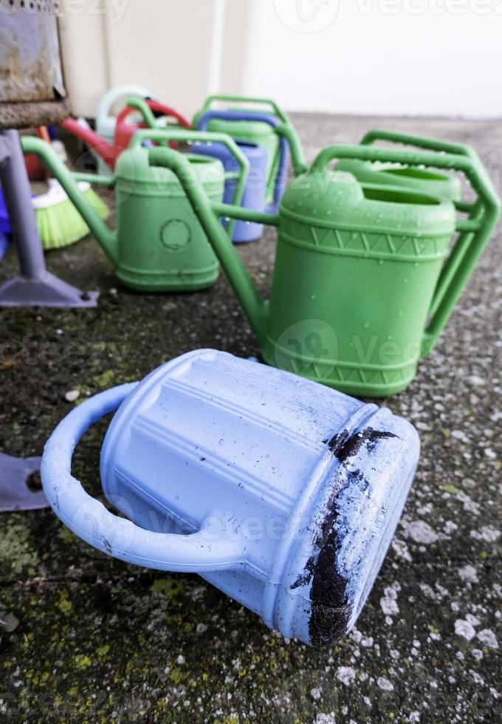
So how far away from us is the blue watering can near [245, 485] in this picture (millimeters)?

Somewhere near 601 mm.

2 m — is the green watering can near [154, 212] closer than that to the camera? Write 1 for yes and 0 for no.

1

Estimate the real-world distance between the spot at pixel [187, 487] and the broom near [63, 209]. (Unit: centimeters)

I get 101.5 cm.

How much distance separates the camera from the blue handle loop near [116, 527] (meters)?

0.577 m from the camera.

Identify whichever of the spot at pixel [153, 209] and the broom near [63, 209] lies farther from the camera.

the broom near [63, 209]

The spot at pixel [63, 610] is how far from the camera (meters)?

Depth: 0.696 m.

